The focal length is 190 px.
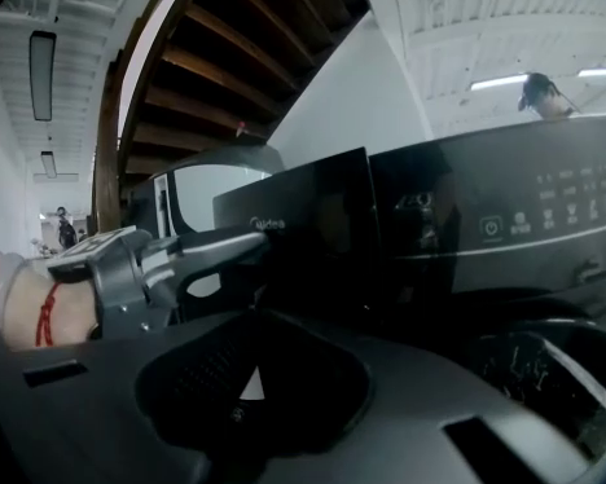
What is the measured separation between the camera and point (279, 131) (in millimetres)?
1696

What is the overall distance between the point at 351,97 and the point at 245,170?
1475 millimetres

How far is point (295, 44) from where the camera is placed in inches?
41.10

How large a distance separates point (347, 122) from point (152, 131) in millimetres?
1545

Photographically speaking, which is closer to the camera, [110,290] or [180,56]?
[110,290]

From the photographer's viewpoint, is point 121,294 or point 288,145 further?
point 288,145

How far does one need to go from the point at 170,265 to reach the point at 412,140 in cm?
176.1

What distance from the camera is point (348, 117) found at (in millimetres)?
1460

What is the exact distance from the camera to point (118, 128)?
2.867ft

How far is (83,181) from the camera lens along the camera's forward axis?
2.631m

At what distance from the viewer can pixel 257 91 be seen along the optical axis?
1293 millimetres

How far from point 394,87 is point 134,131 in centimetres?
198.1

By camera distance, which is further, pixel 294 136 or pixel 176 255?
pixel 294 136

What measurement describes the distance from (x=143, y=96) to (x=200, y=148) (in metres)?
0.642

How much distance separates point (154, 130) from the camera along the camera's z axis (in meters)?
0.955

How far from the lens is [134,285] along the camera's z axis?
9.9 centimetres

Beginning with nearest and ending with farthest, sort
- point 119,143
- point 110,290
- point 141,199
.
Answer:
point 110,290 < point 141,199 < point 119,143

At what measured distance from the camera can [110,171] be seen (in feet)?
2.919

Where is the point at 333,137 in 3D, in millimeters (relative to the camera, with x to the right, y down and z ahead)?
(290, -886, 1551)

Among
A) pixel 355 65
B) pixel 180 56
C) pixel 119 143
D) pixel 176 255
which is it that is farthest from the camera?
pixel 355 65

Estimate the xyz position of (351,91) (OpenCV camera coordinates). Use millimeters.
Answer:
(472, -1259, 1387)

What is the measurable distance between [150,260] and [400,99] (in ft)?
6.189

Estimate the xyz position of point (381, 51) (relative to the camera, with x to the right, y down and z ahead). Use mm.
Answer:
(774, -1589, 1204)
